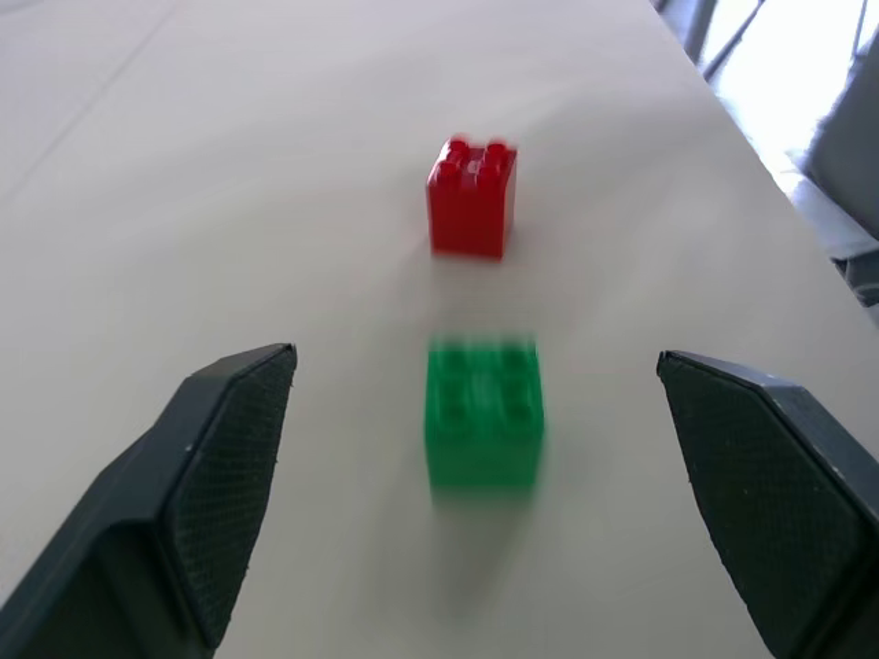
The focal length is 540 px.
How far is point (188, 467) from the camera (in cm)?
6.1
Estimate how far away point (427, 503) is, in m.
0.16
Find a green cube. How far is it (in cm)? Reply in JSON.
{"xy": [484, 411], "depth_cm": 14.8}
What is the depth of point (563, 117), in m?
0.31
